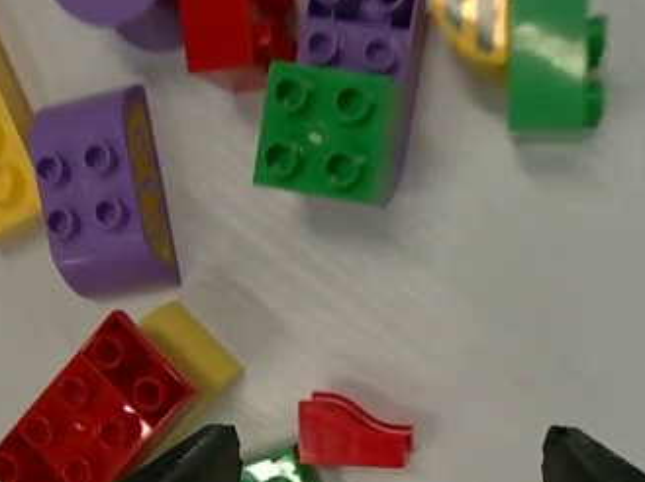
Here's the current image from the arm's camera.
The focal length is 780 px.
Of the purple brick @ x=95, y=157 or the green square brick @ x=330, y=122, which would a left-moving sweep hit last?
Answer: the purple brick
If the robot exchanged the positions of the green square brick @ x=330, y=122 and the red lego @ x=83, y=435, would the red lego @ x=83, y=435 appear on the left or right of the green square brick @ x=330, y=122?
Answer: right
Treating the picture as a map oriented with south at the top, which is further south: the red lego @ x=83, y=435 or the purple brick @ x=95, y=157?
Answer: the purple brick
